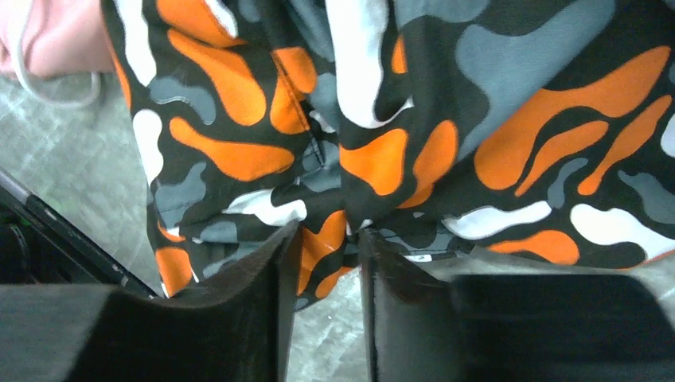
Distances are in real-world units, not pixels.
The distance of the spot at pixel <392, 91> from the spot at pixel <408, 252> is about 0.08 metres.
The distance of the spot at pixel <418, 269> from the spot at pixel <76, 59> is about 0.25 metres.
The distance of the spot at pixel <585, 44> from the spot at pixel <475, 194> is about 0.06 metres.
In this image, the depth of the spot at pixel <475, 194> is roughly 0.14 metres.
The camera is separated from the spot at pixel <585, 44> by 0.10 metres.
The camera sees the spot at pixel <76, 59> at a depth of 0.22 metres.
